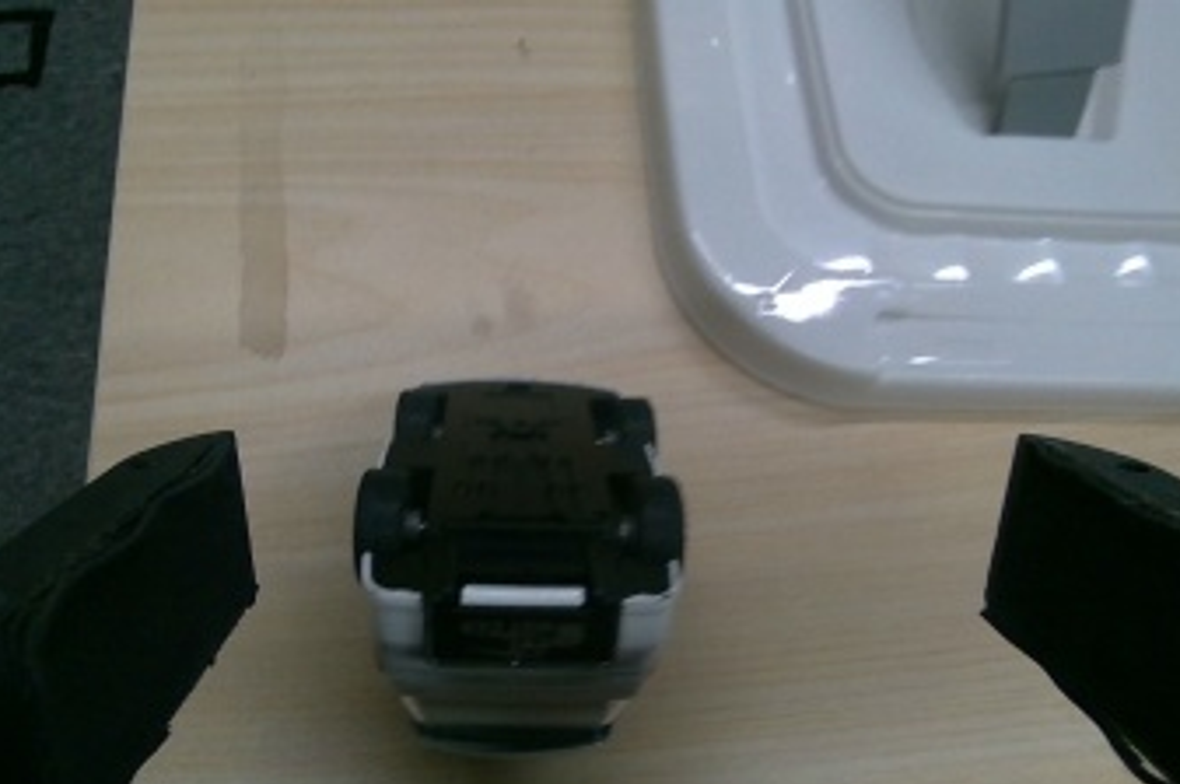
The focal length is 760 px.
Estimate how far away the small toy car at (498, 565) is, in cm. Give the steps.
True size ≈ 3.8 cm
Edges: (355, 565), (681, 565)
Size in pixels = 681 - 355 = 326 px
Distance = focal length * true size / size in pixels = 760 * 3.8 / 326 = 8.9 cm
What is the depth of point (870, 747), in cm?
13.7
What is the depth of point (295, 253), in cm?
16.3
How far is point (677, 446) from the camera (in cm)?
15.3
